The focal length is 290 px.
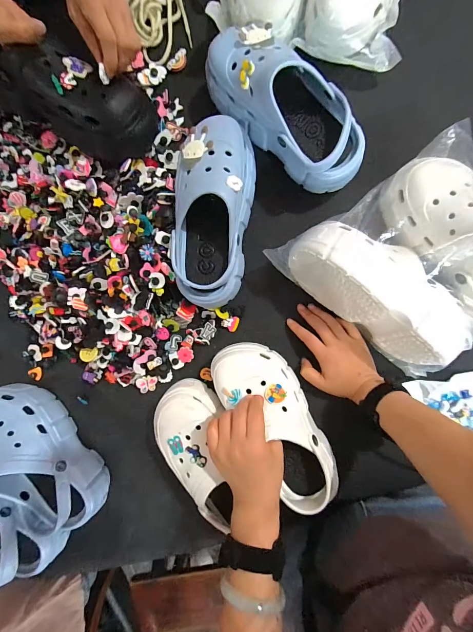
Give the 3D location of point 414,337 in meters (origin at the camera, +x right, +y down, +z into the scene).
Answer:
(0.223, 0.027, 0.363)

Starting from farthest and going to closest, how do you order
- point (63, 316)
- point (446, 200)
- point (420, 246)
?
1. point (63, 316)
2. point (420, 246)
3. point (446, 200)

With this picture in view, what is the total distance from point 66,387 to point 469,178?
0.67 meters

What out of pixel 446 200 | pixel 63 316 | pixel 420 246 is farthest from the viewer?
pixel 63 316

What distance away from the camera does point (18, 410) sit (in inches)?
17.75

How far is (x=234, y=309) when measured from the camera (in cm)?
46.6

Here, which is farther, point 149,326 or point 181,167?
point 149,326

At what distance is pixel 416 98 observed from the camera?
43.6cm

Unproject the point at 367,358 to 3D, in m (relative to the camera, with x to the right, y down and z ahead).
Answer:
(0.200, 0.065, 0.440)

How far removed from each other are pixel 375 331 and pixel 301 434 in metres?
0.18

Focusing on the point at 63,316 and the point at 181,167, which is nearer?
the point at 181,167

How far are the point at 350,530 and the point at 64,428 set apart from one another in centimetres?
45.3

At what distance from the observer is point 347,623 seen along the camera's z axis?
28.2cm

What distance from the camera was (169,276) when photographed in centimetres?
42.9

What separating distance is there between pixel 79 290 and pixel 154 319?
0.12 m

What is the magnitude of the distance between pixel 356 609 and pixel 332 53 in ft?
2.23

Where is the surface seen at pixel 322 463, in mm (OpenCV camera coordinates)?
(113, 194, 380)

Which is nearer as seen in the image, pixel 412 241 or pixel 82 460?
pixel 412 241

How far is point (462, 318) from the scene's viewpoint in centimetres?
36.9

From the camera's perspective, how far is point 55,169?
17.86 inches

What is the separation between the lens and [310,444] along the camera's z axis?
0.38m

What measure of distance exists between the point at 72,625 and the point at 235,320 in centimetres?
62.3

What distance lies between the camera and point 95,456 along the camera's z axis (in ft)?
1.62
